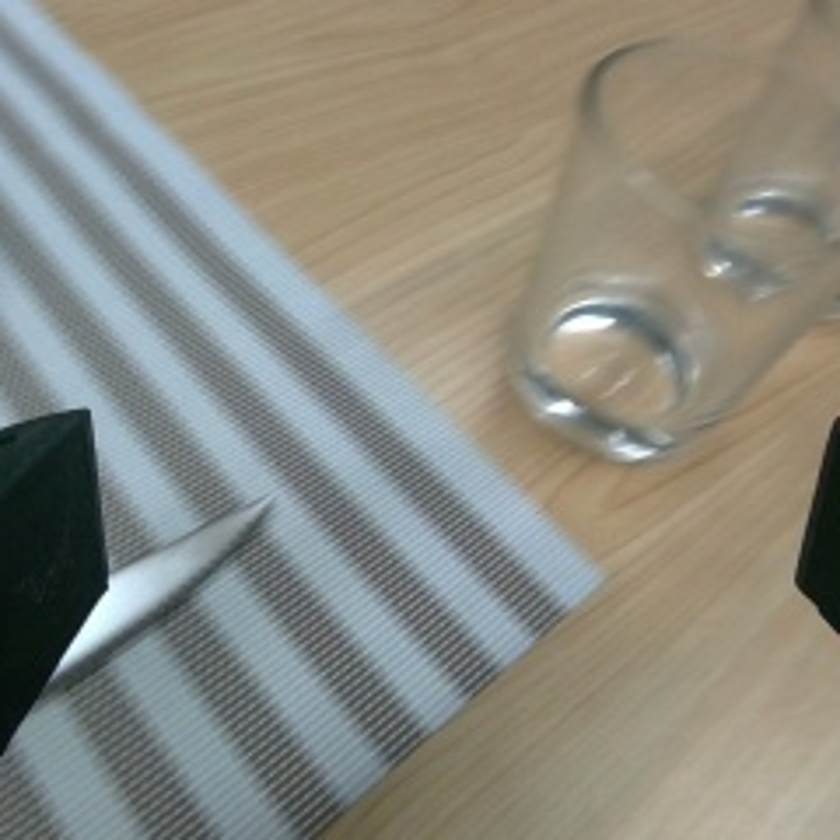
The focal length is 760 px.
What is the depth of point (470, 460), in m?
0.21
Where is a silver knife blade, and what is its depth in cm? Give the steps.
Pixel: (166, 579)
Opposite edges: (134, 564), (171, 612)
Span in pixels = √((171 - 134)² + (612 - 564)²) = 61 px
Actual span ≈ 1.4 cm
Depth = focal length × actual span / span in pixels = 760 × 1.4 / 61 = 17.4 cm
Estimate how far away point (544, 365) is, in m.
0.20
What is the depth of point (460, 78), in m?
0.32
